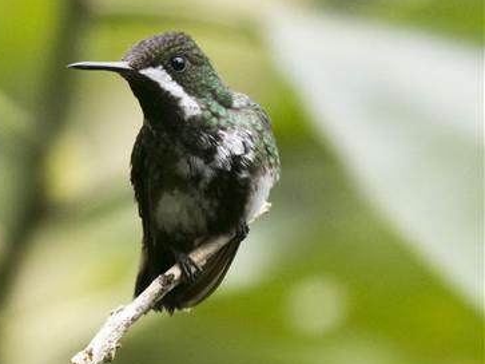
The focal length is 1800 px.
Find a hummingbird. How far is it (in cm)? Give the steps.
Position in the image: (191, 163)
Opposite edges: (178, 32), (205, 297)
Size in the image = sqrt((205 - 178)^2 + (297 - 32)^2) = 266 px
True size: about 5.5 cm
Depth = focal length * true size / size in the image = 1800 * 5.5 / 266 = 37.2 cm
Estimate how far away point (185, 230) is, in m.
0.38
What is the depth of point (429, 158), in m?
0.45
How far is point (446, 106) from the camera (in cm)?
47.1
